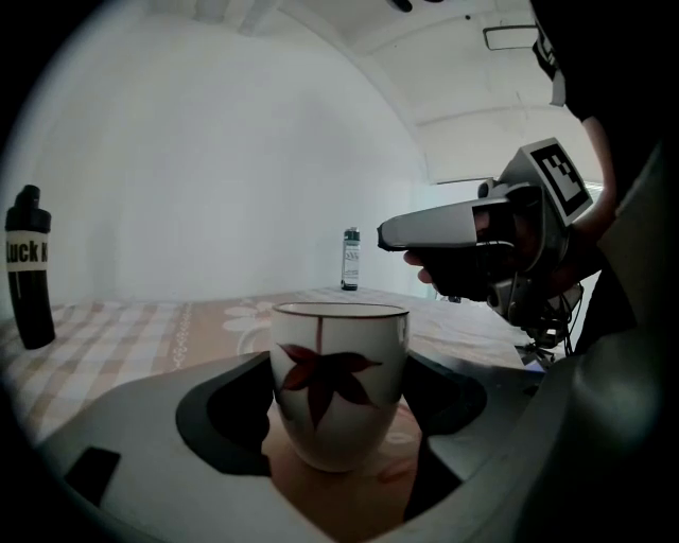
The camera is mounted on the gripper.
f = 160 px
Query: How far is pixel <255, 336> away from the cup at <340, 382> in inches? Number only.
Result: 7.9
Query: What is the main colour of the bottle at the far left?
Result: Black
Query: How far is pixel <436, 133> from where the picture was taken in inches? Number only.
Result: 68.9
Query: Which one is closer up, pixel <255, 336> or the cup at <340, 382>?
Result: cup at <340, 382>
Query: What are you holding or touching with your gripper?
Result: A white cup with a dark red leaf-like design
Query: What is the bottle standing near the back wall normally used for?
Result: It is normally used for holding a drink or other liquid.
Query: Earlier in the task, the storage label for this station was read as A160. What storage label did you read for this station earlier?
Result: The storage label read earlier was A160.
Query: Say how far pixel <375, 146> is from pixel <436, 133>. Give it in inches. Number only.
Result: 77.0
